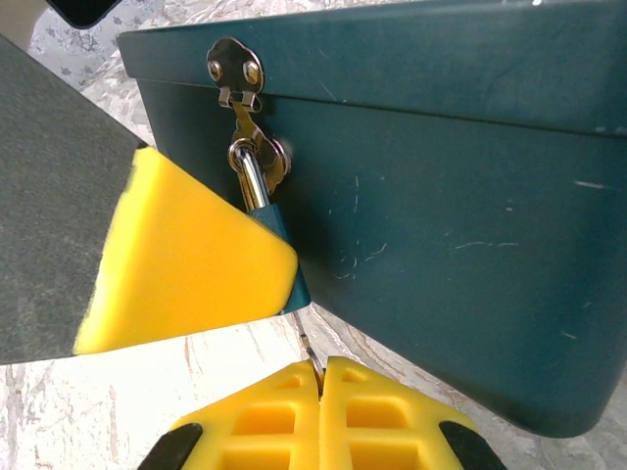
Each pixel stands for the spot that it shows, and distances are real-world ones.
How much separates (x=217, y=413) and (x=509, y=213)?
0.060m

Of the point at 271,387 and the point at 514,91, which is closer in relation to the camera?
the point at 514,91

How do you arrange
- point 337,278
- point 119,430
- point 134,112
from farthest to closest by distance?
point 134,112
point 119,430
point 337,278

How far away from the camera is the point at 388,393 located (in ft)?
0.240

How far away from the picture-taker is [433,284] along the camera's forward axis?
0.076m

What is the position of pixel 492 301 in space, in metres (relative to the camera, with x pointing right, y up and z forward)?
(0.032, -0.012, 0.069)

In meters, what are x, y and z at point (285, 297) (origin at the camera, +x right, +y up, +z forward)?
(-0.006, -0.013, 0.083)

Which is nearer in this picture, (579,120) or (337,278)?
(579,120)

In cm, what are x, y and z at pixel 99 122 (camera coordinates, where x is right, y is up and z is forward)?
(-3.5, 1.8, 6.1)

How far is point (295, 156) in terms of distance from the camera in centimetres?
9.1

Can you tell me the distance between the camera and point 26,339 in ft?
0.191

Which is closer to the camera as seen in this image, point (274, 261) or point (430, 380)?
point (274, 261)

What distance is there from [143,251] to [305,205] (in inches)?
1.73

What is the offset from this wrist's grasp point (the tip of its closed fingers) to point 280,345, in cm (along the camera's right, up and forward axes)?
(-1.8, -2.1, 10.2)

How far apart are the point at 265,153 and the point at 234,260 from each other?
0.107ft

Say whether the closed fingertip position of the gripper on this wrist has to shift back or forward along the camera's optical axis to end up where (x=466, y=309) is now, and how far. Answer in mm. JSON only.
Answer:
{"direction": "back", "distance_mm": 20}

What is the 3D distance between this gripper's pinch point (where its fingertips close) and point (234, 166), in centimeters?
5.6

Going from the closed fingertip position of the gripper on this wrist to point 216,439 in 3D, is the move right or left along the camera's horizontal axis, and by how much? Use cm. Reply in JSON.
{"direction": "left", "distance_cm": 1.7}

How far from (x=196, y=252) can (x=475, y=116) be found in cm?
5.0

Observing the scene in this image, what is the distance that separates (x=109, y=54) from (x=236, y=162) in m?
0.671

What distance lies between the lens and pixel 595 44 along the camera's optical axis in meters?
0.043

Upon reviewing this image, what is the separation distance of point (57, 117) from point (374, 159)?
0.054 meters

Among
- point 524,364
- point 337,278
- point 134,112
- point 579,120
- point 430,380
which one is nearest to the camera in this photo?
point 579,120

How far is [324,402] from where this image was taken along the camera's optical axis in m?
0.070

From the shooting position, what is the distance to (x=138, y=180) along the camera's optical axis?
0.201ft

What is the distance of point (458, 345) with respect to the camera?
3.08 inches

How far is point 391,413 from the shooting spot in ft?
0.235
